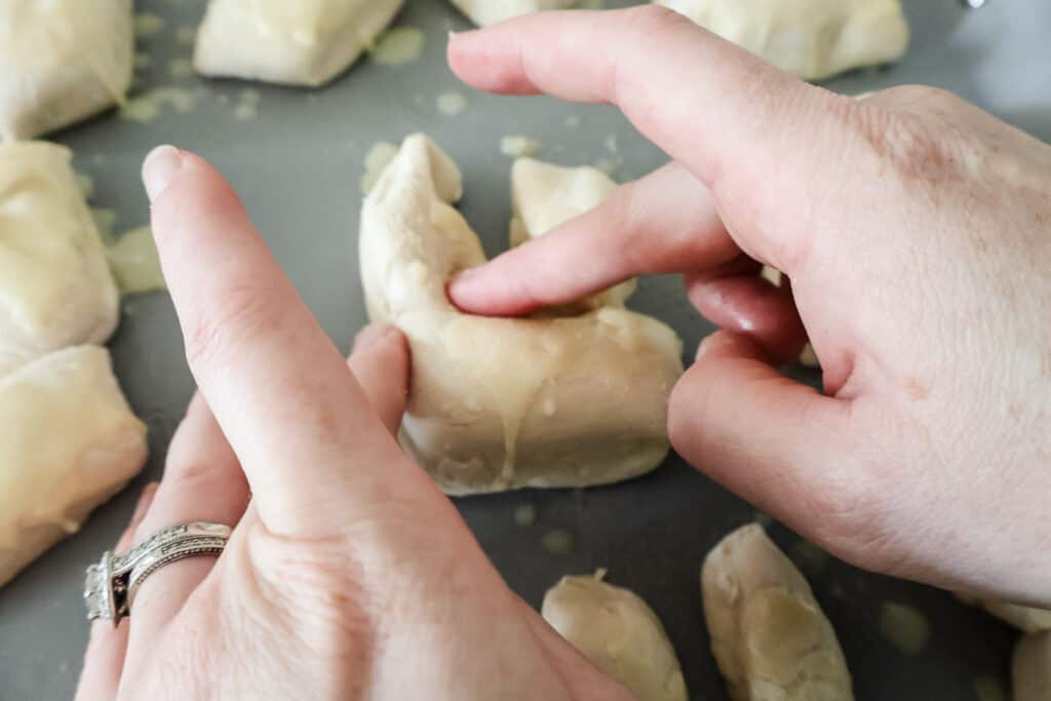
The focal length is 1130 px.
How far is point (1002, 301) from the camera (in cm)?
15.3
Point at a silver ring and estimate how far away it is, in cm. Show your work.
Position in the image: (143, 563)
Edges: (84, 602), (221, 523)
Span in pixels = √((221 − 84)² + (602 − 523)²) = 158 px
True span ≈ 2.4 cm
Depth = focal length × true span ÷ span in pixels = 1130 × 2.4 ÷ 158 = 17.2 cm
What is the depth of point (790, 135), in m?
0.16
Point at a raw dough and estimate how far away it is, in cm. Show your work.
Position in the image: (505, 362)
Edges: (362, 211), (624, 476)
Span in pixels = √((624 − 362)² + (476 − 211)²) = 373 px
True span ≈ 7.2 cm
Depth = focal length × true span ÷ span in pixels = 1130 × 7.2 ÷ 373 = 21.8 cm
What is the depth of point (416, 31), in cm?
28.3
